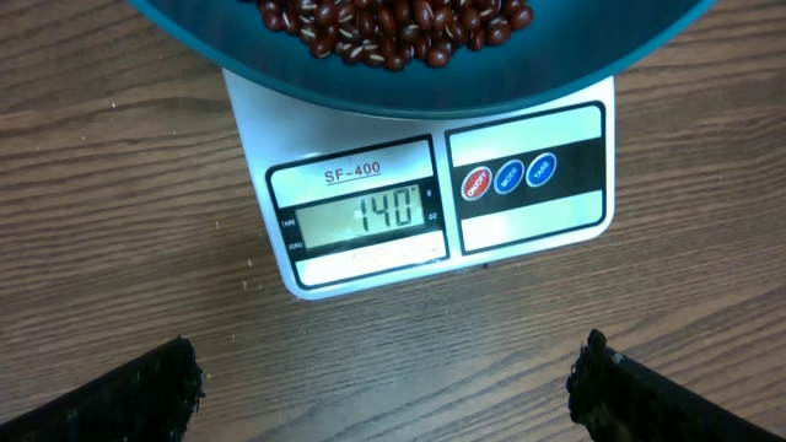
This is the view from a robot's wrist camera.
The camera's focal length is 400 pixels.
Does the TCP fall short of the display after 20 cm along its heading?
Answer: no
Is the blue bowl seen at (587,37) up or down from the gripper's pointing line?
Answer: up
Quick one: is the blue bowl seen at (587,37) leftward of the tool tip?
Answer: no
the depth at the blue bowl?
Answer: 10.4 cm
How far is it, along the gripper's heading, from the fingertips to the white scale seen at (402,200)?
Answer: 8.7 cm
